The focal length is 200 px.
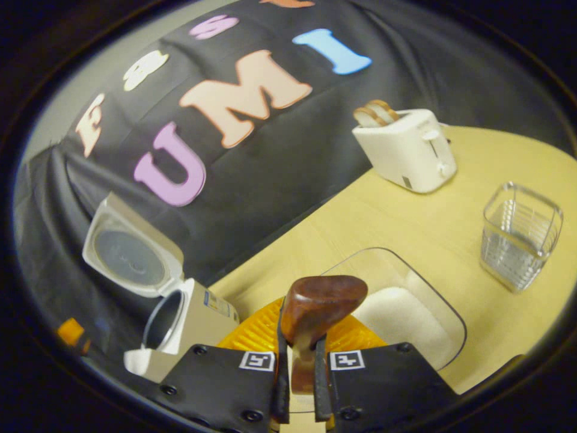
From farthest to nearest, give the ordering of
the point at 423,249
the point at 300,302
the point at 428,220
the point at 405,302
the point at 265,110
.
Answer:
the point at 265,110 > the point at 428,220 > the point at 423,249 > the point at 405,302 > the point at 300,302

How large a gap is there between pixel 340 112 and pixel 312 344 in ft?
2.190

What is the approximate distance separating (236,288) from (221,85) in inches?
29.09

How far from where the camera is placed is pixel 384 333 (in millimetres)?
175

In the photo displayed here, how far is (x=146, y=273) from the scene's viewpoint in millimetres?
305

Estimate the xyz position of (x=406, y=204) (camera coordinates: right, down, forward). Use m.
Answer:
(0.251, -0.032, 0.351)

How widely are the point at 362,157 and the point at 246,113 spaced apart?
0.423 meters

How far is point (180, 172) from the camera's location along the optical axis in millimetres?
583

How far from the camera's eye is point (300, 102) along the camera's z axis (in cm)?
51.4

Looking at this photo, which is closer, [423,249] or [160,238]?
[423,249]

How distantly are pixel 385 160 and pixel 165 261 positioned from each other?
517 mm

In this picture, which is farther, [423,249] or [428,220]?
[428,220]

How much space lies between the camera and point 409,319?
16.9cm

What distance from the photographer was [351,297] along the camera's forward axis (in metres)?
0.062

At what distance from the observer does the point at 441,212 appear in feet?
0.876

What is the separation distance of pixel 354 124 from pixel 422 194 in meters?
0.371

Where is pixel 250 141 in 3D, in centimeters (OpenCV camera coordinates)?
(-12.5, -27.1, 55.9)

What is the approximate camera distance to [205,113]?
49.6 cm

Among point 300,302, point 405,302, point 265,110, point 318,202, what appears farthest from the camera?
point 318,202

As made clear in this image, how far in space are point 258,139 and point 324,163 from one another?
235mm

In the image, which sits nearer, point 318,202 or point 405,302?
point 405,302

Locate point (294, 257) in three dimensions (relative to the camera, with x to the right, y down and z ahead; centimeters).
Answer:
(1.4, 11.6, 46.4)

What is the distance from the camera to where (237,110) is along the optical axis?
1.668ft
